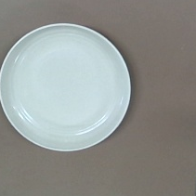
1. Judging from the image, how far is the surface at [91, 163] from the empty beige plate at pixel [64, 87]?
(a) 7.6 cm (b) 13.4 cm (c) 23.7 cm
b
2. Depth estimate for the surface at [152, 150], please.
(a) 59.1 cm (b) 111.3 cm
a
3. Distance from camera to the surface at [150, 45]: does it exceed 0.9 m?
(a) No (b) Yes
a
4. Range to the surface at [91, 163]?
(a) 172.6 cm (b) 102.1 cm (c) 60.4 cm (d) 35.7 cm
c
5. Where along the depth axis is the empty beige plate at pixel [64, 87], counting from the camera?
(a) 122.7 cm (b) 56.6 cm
b
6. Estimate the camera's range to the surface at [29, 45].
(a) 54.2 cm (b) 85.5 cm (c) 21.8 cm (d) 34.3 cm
a
